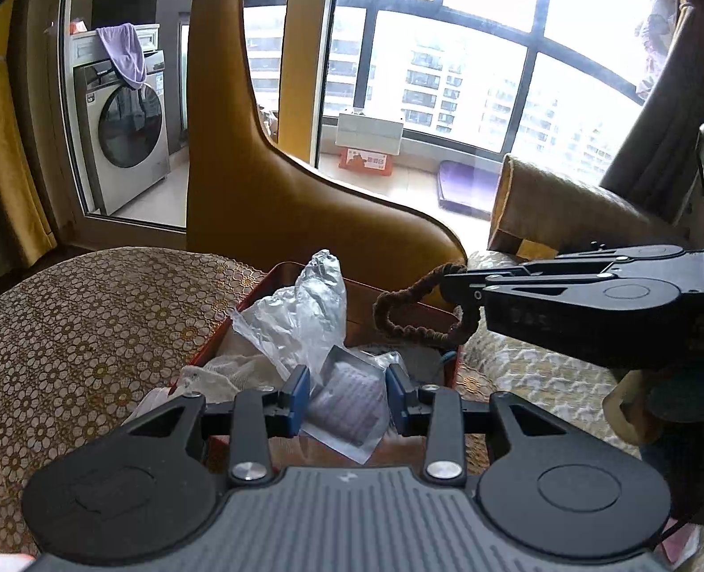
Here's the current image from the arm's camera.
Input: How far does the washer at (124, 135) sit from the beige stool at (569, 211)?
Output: 1826 millimetres.
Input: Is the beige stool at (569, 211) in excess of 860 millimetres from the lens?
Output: No.
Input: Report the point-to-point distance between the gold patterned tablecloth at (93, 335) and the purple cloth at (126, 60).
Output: 1575 millimetres.
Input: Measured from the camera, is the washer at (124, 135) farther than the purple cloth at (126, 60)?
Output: Yes.
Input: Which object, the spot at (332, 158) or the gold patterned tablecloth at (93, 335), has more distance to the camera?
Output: The spot at (332, 158).
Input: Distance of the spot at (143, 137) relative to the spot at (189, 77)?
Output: 1273 millimetres.
